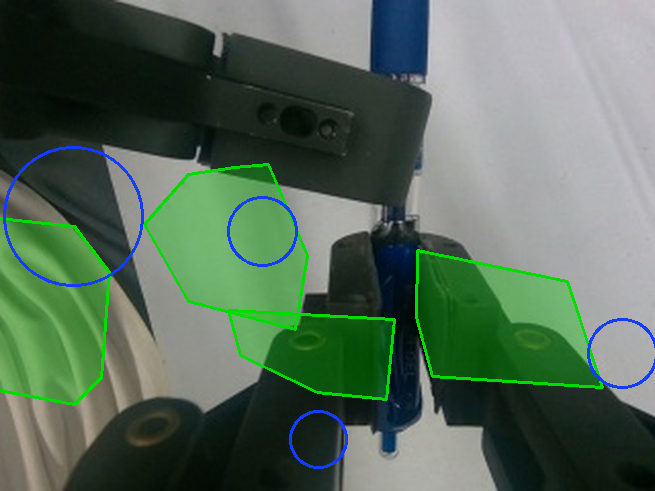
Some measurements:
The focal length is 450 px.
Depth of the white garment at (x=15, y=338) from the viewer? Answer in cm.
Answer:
24.0cm.
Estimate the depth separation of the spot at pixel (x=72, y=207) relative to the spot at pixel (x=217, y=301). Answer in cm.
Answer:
3.7cm.
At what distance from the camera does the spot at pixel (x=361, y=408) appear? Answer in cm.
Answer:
7.8cm.
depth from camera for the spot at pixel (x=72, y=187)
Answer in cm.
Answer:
27.3cm.
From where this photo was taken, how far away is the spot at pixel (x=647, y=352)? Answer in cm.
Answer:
19.4cm.
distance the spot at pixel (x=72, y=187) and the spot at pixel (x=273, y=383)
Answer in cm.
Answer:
26.1cm.
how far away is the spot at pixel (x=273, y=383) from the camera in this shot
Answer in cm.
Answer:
6.2cm.
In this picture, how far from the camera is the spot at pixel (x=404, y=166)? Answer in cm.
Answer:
8.7cm.
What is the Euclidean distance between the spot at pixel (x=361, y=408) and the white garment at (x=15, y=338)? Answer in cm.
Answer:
23.3cm.
